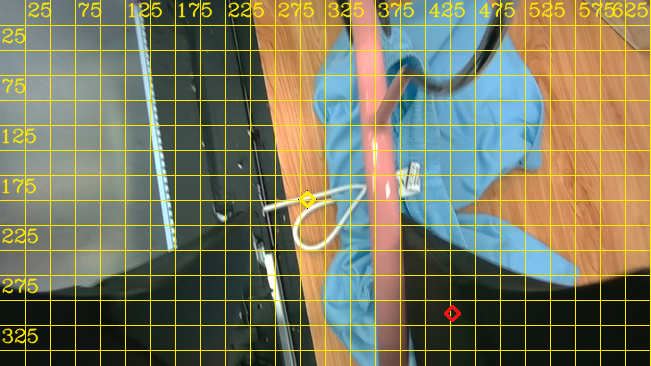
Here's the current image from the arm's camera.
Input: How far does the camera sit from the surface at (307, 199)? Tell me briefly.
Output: It's roughly 41.4 centimeters from the lens.
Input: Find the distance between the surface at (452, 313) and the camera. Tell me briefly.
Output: Close to 7.8 centimeters.
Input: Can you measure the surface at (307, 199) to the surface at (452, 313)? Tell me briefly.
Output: They're about 34.0 centimeters apart.
